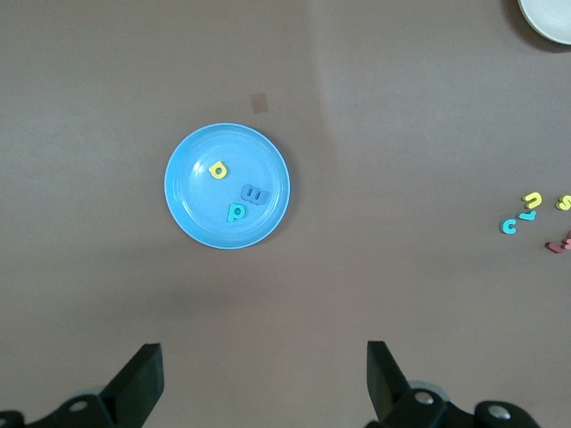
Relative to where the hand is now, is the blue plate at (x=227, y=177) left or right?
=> left
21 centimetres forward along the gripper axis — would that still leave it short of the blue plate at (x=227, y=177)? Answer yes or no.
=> yes
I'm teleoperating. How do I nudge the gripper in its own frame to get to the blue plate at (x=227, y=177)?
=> 9.0 centimetres left / 9.2 centimetres up / 40.6 centimetres forward
